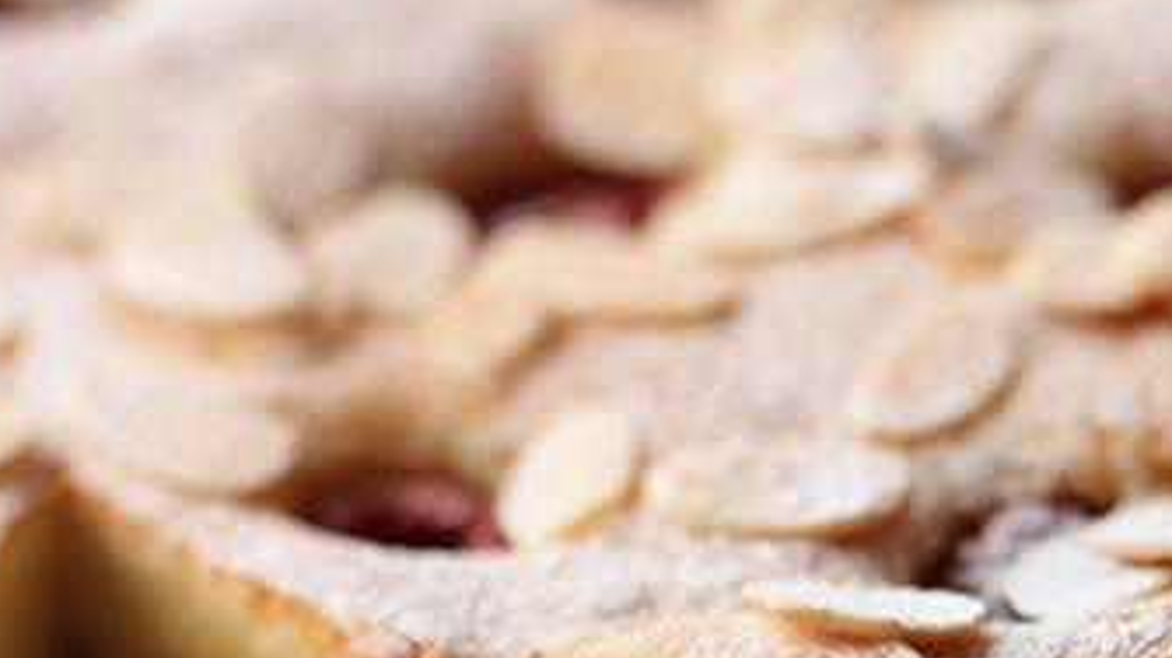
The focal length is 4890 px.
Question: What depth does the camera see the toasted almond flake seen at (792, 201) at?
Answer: approx. 0.345 m

